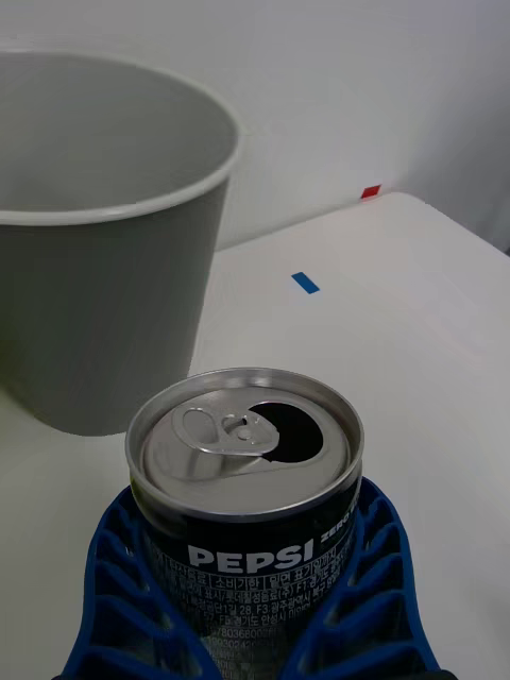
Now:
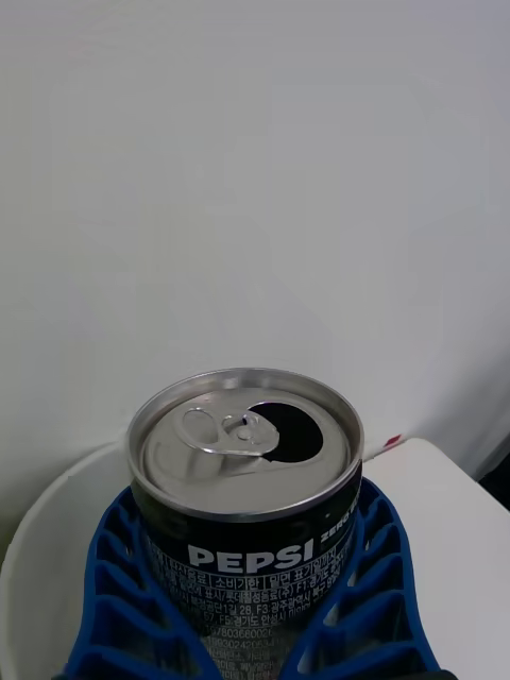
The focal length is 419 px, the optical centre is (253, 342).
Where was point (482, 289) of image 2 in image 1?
out of view
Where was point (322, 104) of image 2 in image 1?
out of view
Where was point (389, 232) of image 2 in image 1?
out of view
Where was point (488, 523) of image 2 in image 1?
[468, 254]
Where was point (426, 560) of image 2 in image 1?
[397, 281]
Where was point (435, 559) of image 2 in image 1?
[406, 280]
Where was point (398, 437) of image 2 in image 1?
[378, 188]
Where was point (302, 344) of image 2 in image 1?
out of view
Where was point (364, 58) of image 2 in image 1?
out of view
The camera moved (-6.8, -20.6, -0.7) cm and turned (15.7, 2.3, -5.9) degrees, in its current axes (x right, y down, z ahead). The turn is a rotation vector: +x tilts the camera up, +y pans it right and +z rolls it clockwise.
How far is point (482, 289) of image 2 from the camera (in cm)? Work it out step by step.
Same point in image 1: out of view, so can't triangulate
Estimated depth ≈ 54.8 cm
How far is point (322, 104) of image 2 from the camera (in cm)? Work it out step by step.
Same point in image 1: out of view, so can't triangulate
Estimated depth ≈ 26.1 cm
